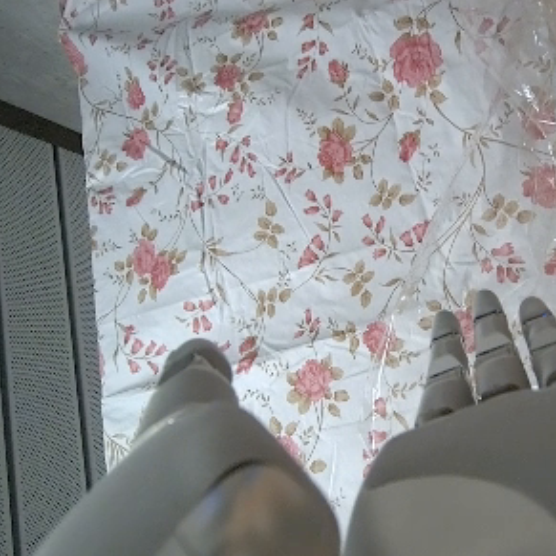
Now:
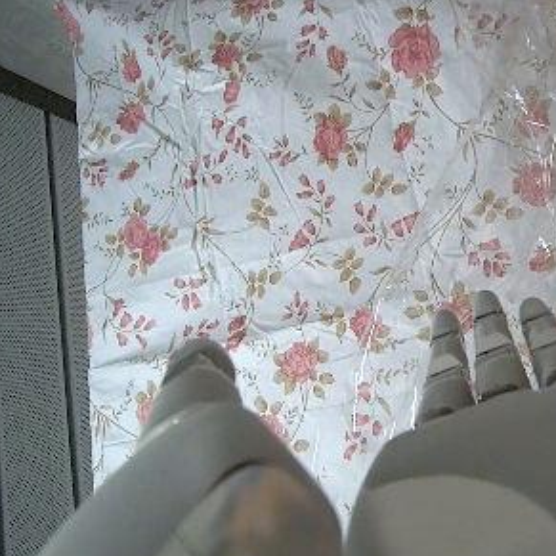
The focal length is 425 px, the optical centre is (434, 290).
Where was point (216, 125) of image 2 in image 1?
[221, 145]
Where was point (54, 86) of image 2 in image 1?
[61, 120]
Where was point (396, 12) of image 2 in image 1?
[396, 22]
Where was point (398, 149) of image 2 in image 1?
[404, 159]
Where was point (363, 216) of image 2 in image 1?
[372, 229]
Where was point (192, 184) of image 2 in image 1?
[198, 206]
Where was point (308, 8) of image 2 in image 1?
[308, 25]
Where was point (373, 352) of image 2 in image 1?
[388, 366]
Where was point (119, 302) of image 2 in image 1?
[129, 329]
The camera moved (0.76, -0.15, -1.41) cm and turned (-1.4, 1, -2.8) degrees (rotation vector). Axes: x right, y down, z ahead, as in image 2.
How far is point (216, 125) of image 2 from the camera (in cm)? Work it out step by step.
Match in image 1: (221, 145)
Lens distortion: small, but non-square pixels can throw off triangulation
Depth ≈ 72.1 cm
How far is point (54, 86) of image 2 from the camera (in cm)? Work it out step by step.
Match in image 1: (61, 120)
Lens distortion: small, but non-square pixels can throw off triangulation
Depth ≈ 145.2 cm
